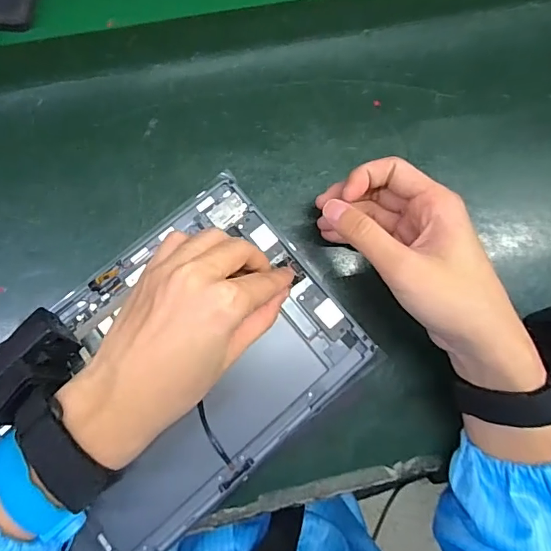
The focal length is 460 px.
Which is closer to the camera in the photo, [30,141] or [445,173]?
[30,141]

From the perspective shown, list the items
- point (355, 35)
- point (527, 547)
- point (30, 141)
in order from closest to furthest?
point (527, 547), point (30, 141), point (355, 35)

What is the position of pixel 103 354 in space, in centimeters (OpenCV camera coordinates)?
(-9.9, 4.3, 26.1)

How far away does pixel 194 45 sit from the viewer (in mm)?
364

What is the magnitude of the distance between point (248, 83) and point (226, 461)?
0.291 metres

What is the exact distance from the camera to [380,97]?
1.264ft

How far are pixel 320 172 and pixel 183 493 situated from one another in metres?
0.252

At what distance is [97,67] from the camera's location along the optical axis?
35.7cm

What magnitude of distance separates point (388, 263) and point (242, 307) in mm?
96

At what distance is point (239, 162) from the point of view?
367 mm

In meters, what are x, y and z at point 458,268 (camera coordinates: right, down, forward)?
(0.105, -0.007, 0.282)

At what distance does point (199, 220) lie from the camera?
34.1 cm

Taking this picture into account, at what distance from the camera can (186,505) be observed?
0.317 meters

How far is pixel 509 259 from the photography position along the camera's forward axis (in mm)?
381

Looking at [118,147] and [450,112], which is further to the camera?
[450,112]

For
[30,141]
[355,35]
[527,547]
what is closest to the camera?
[527,547]

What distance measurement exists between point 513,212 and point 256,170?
0.704 ft

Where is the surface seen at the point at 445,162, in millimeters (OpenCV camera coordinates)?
(142, -97, 392)

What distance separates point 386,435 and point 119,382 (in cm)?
20.0

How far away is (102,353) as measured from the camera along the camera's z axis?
0.855 feet

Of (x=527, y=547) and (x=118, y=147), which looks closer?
(x=527, y=547)

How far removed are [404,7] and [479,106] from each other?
0.111 m

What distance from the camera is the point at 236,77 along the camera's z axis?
1.219 feet
